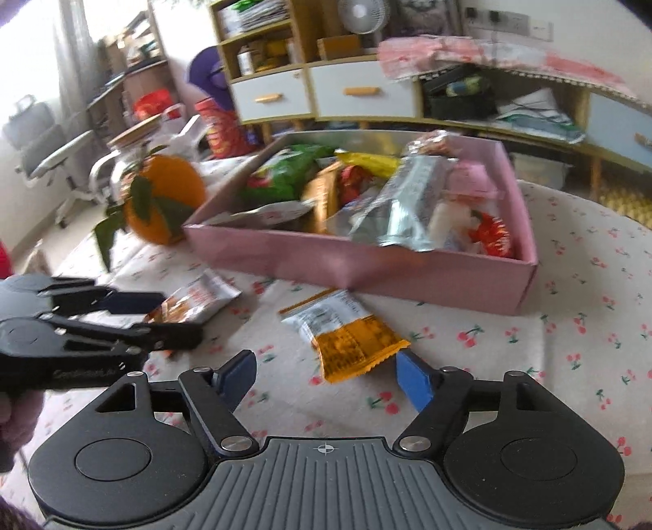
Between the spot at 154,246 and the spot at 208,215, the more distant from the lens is the spot at 154,246.
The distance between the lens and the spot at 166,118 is 53 inches.
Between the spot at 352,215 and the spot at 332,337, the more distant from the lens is the spot at 352,215.
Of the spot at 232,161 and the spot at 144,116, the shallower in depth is the spot at 232,161.
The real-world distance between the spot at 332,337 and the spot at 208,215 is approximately 6 inches.
